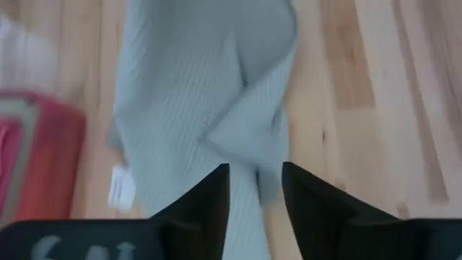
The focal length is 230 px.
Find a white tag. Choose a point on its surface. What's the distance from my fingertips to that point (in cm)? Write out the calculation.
Where the fingertips would meet: at (254, 173), depth ≈ 11.0 cm
White tag: at (123, 191), depth ≈ 28.6 cm
Forward = object depth - fingertip depth = 28.6 - 11.0 = 17.6 cm
Right of the fingertips ≈ -14.5 cm
Down from the fingertips ≈ 5.4 cm
Straight-line distance = √(forward² + right² + down²) = √(17.6² + (-14.5)² + 5.4²) = 23.4 cm
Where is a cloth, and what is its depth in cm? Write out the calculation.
Position in the image: (206, 61)
Opposite edges: (115, 120), (288, 132)
Size in the image = √((288 - 115)² + (132 - 120)²) = 173 px
Actual size ≈ 21.3 cm
Depth = focal length · actual size / size in the image = 230 · 21.3 / 173 = 28.3 cm
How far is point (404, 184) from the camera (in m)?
0.225
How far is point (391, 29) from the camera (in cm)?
24.9
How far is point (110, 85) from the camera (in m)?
0.315
